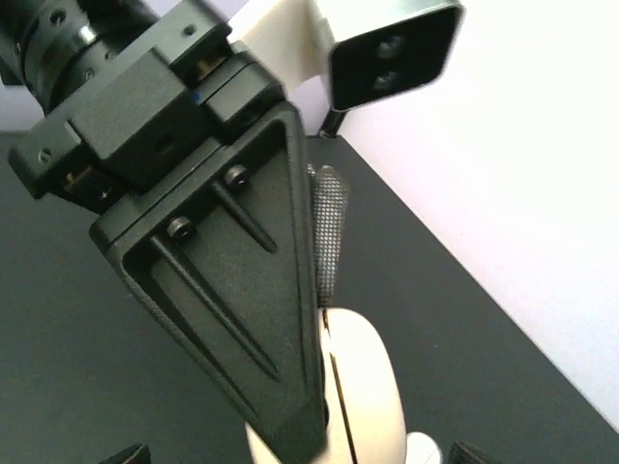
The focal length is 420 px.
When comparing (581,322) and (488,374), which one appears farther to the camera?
(581,322)

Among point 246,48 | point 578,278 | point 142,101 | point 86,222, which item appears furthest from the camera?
point 578,278

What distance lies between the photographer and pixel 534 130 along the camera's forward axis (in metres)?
0.627

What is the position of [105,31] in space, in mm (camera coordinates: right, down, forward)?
(-66, -65, 132)

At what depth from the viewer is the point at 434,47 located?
0.126 m

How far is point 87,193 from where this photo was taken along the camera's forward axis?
0.350ft

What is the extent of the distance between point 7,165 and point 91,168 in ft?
1.582

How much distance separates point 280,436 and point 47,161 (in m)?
0.088

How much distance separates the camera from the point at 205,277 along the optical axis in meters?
0.110

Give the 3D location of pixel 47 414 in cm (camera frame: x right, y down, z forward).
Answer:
(-20.5, 14.3, 31.5)

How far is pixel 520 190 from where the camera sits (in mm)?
656

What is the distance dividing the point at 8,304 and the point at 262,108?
0.376m

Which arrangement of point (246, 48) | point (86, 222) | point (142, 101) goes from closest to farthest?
1. point (142, 101)
2. point (246, 48)
3. point (86, 222)

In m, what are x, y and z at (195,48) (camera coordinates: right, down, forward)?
(-0.027, -0.044, 0.099)

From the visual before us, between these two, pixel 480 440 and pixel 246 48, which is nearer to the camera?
pixel 246 48

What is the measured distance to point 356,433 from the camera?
110 mm

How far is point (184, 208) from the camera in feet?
0.351

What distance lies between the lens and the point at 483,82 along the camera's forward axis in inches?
26.58

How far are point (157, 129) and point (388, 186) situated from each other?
0.750m

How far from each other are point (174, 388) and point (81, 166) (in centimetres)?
32.0

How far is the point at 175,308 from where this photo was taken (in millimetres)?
109

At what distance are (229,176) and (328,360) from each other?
0.181 feet
